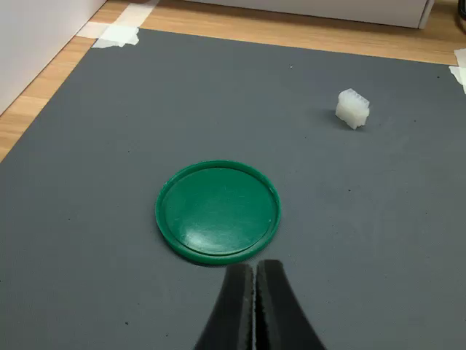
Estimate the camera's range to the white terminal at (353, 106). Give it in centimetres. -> I'd say 37.1 centimetres.
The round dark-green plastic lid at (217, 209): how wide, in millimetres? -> Somewhere near 86 millimetres.
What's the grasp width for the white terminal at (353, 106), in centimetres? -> Roughly 3.0 centimetres.
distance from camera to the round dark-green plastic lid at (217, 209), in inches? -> It's 12.3 inches away.
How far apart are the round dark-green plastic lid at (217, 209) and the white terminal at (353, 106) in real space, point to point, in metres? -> It's about 0.151 metres.
